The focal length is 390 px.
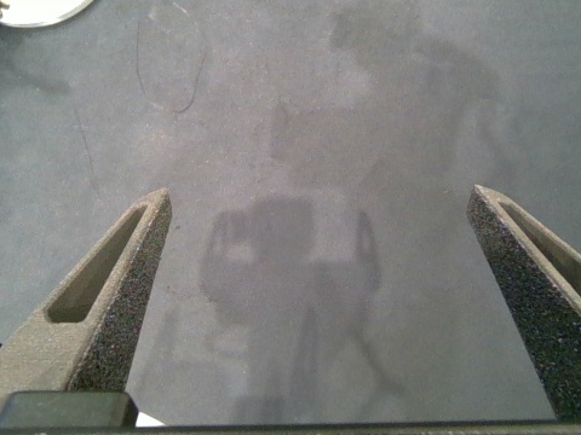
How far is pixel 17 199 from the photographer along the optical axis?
0.280 m

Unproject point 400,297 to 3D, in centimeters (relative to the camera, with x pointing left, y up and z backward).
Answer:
(-8.0, -5.9, -28.9)

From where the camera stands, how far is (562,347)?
8.3cm

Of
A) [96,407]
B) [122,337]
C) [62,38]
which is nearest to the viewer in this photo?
[96,407]

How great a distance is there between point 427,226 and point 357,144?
79mm

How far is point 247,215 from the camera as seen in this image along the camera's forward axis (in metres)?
0.284

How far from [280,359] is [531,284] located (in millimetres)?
227

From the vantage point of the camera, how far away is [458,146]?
28.3 cm

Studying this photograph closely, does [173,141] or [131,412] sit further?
[173,141]

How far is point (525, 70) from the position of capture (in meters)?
0.281

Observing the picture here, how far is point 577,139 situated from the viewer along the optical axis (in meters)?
0.284

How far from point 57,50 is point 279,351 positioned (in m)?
0.268

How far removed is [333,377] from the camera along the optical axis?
0.957 feet

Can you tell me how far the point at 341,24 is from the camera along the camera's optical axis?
27.7 centimetres

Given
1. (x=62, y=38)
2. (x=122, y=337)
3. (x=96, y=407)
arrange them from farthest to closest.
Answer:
(x=62, y=38)
(x=122, y=337)
(x=96, y=407)

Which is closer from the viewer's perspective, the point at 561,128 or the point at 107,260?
the point at 107,260

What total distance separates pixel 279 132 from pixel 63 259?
0.181m

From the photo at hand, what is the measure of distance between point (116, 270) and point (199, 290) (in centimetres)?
20.5

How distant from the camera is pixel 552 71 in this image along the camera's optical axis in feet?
0.923

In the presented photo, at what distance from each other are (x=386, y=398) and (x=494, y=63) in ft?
0.843

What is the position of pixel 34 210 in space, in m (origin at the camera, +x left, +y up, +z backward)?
(0.185, 0.005, -0.280)

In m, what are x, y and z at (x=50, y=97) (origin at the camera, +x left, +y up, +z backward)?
(0.171, 0.086, -0.276)

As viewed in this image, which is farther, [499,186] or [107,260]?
[499,186]
